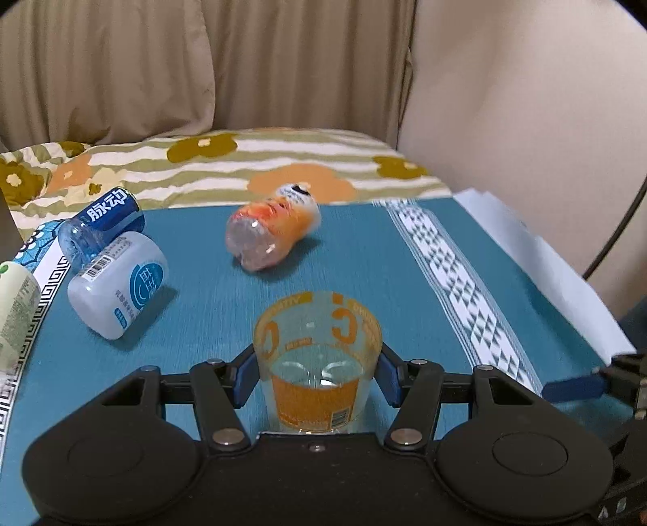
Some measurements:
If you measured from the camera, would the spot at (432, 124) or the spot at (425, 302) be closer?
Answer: the spot at (425, 302)
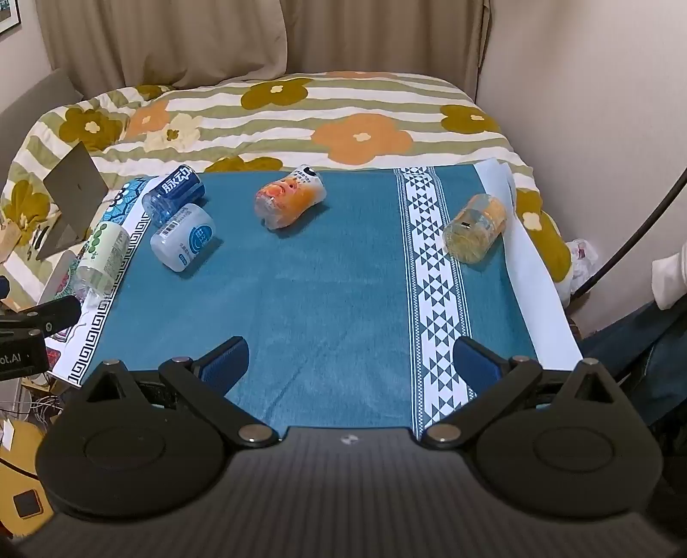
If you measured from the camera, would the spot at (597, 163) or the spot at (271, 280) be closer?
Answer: the spot at (271, 280)
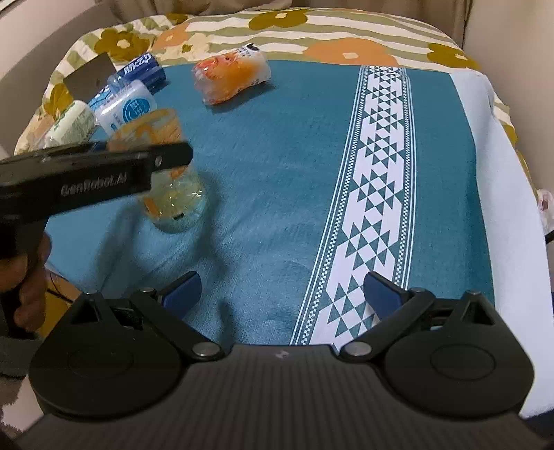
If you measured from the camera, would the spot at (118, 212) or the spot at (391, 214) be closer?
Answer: the spot at (391, 214)
